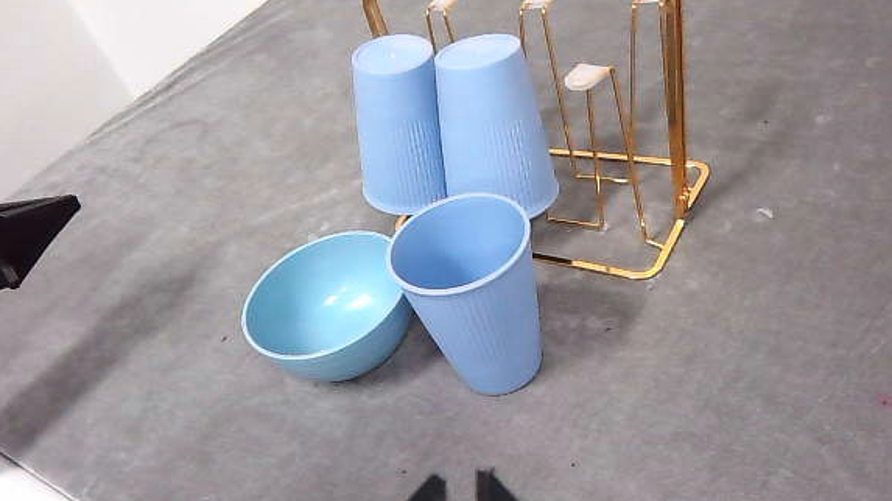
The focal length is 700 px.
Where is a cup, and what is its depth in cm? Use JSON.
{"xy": [461, 254], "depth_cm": 42.8}
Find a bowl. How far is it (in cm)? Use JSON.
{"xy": [326, 311], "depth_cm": 52.0}
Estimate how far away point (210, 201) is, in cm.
71.5
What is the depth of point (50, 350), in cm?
61.3
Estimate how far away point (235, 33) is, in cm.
102.4
